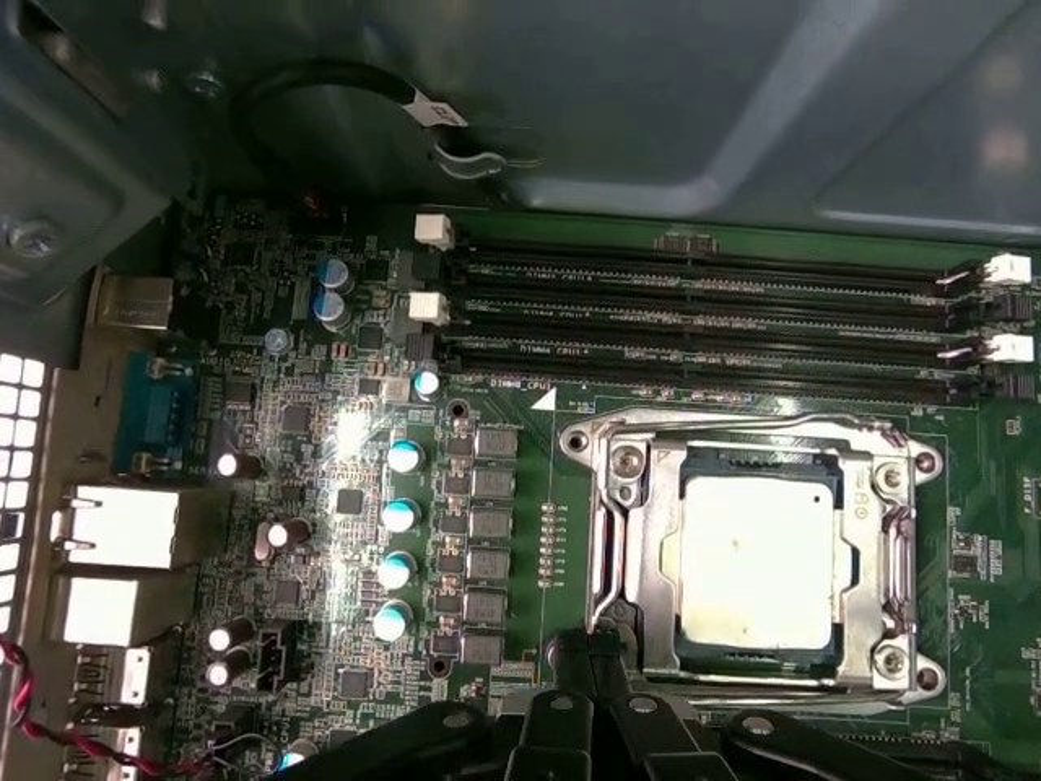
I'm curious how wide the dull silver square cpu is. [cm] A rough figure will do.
Around 4cm.

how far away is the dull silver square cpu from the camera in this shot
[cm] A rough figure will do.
Around 16cm.

